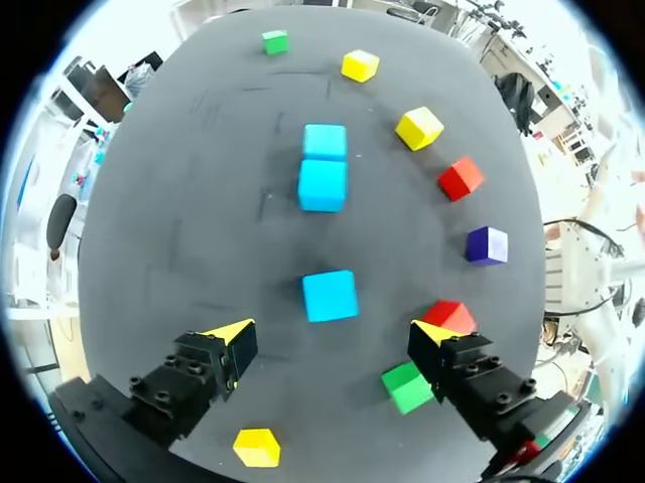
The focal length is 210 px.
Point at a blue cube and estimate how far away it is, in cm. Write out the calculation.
Location: (330, 292)
Endpoints: (304, 300), (355, 292)
Apparent size = √((355 − 304)² + (300 − 292)²) = 52 px
Actual size ≈ 3.2 cm
Distance from the camera = focal length × actual size ÷ apparent size = 210 × 3.2 ÷ 52 = 12.9 cm
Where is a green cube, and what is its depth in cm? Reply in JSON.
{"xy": [408, 387], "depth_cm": 12.4}
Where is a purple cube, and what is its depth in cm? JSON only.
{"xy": [487, 249], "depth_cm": 14.9}
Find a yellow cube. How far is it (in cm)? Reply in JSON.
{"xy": [419, 126], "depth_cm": 15.9}
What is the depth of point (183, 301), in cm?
14.6
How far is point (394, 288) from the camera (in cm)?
16.5
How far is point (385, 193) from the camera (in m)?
0.177
